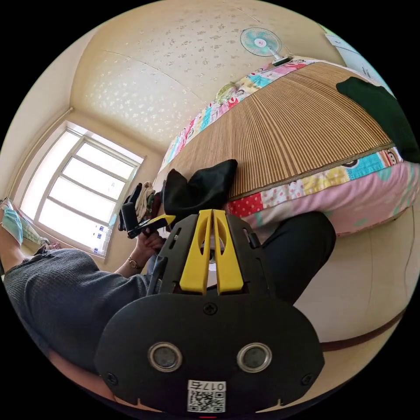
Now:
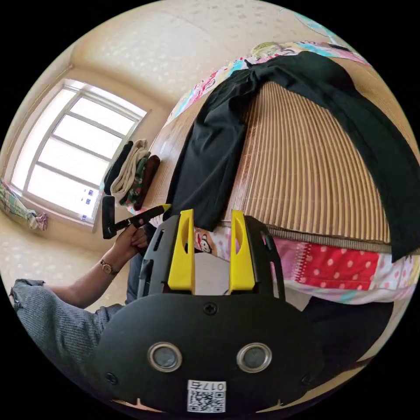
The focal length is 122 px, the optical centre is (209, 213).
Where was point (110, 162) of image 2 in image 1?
[117, 203]
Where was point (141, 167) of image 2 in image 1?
[150, 201]
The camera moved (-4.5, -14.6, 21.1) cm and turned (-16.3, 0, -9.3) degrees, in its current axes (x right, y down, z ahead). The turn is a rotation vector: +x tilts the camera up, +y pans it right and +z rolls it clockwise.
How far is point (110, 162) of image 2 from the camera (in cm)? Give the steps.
Same point in image 1: (117, 203)
Lens distortion: too large to triangulate
Depth: about 116.5 cm
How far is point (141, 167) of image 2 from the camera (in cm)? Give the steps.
Same point in image 1: (150, 201)
Lens distortion: too large to triangulate
Depth: about 49.3 cm
